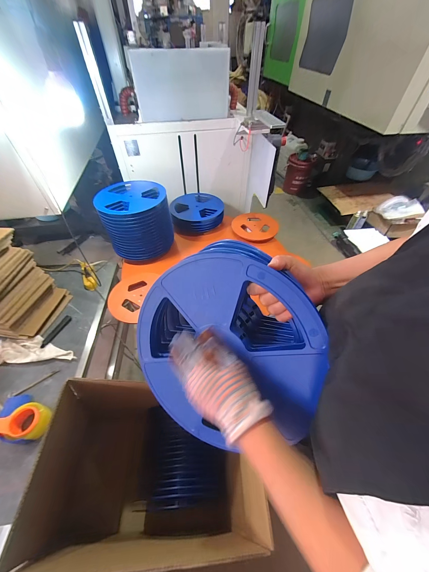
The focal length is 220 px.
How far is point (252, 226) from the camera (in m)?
1.21
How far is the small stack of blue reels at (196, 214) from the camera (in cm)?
125.9
